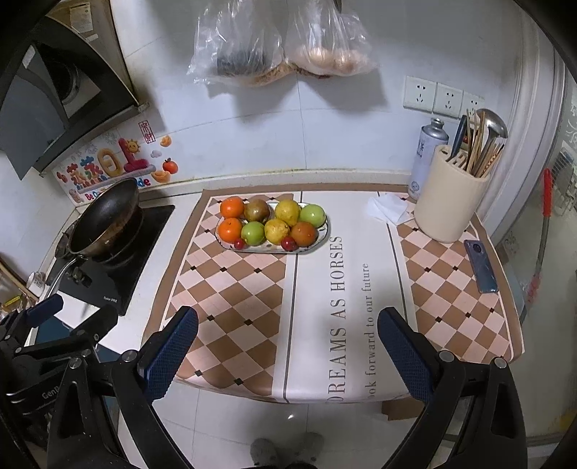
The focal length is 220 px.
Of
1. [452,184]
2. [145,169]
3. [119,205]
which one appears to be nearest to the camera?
[452,184]

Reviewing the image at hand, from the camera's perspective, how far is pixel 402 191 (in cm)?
60.8

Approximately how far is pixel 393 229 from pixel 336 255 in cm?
17.3

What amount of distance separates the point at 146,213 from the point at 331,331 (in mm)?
720

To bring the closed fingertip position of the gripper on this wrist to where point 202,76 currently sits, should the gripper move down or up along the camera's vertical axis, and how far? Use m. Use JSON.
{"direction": "up", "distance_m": 0.363}

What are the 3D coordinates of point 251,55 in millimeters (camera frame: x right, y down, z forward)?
(-69, -362, 308)

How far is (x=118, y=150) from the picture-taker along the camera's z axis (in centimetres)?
58.1

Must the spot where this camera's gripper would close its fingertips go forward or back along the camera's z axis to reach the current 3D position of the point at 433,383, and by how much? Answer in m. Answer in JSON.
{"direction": "back", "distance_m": 0.071}

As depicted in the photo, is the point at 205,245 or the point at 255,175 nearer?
the point at 205,245

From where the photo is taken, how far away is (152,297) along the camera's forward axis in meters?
0.476

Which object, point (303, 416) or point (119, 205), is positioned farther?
point (303, 416)

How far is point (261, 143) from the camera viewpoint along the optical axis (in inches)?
22.88

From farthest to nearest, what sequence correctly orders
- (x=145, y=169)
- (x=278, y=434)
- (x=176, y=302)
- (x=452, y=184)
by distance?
1. (x=278, y=434)
2. (x=145, y=169)
3. (x=176, y=302)
4. (x=452, y=184)

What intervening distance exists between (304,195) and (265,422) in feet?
3.507

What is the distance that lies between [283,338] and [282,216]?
0.272m

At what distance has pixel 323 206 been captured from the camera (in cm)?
59.5

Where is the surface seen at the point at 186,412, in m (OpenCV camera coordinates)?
(-0.562, 0.936, 0.887)

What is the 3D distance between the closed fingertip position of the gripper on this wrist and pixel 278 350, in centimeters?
29.4

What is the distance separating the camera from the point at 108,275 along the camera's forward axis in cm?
52.9

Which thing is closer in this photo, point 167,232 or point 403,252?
point 403,252

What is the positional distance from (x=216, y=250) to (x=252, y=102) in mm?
392

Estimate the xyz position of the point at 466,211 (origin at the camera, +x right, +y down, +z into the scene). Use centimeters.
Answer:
(40.9, -7.5, 38.2)

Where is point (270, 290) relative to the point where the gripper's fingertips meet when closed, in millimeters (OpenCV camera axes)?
(-36, 59, 330)

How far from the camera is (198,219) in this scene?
24.76 inches

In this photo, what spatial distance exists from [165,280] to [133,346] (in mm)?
194

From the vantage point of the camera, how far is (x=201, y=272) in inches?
19.99

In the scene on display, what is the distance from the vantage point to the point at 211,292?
0.470 m
